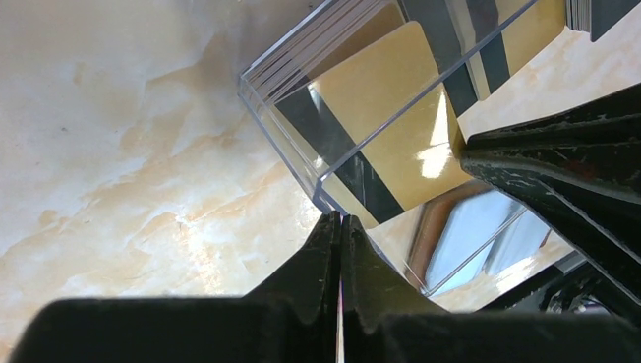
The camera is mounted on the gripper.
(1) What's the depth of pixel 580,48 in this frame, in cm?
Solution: 23.0
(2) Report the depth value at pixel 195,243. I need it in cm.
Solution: 18.0
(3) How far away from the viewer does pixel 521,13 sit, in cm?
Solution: 17.1
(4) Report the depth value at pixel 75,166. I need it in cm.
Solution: 13.7
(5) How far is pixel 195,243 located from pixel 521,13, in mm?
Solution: 167
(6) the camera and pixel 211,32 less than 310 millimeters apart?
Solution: yep
